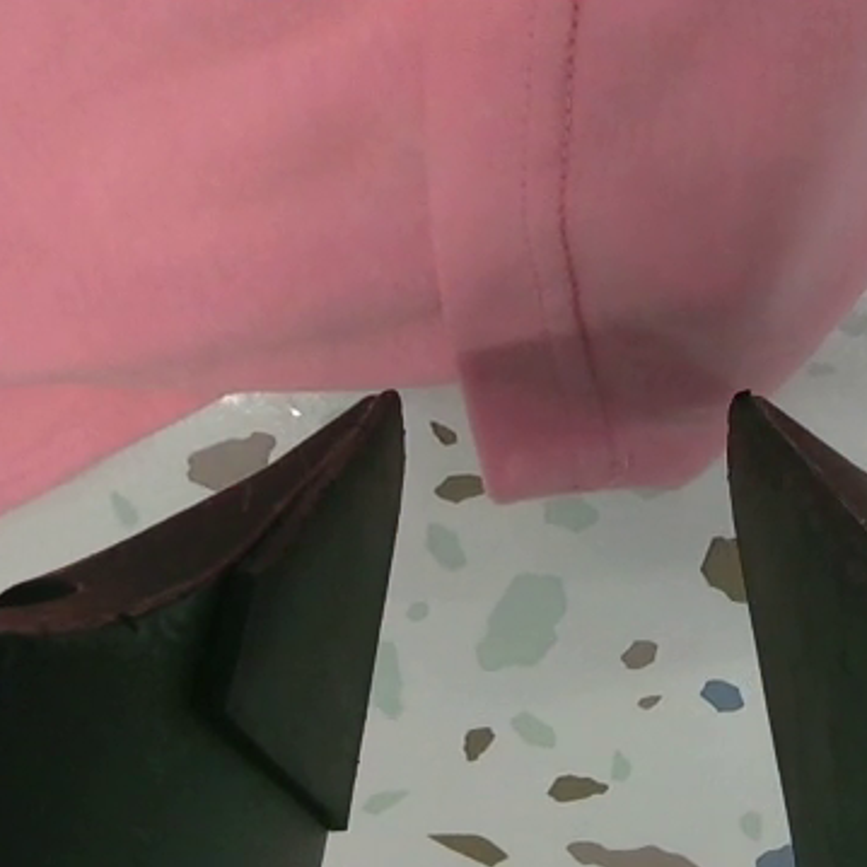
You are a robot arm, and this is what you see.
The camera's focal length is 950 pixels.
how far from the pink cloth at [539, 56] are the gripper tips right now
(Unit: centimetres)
5.6 centimetres.

